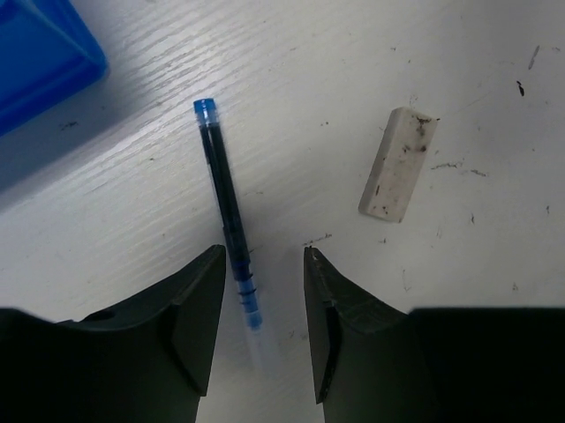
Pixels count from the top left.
Q1. In the left-right direction, how far is the tiny tan block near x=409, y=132 from the fingers? Answer in cm.
A1. right: 6.9

Q2. To get my fingers lined up with the blue tray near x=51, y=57, which way and how far do I move sideways? Answer in cm.
A2. left: 6.8

